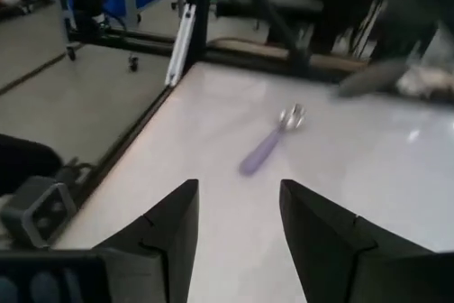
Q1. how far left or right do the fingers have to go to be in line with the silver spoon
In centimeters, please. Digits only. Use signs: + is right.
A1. +11.3

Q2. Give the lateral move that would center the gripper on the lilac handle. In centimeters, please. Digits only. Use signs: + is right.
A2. +3.4

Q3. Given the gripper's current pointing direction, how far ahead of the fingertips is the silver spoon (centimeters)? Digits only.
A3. 35.3

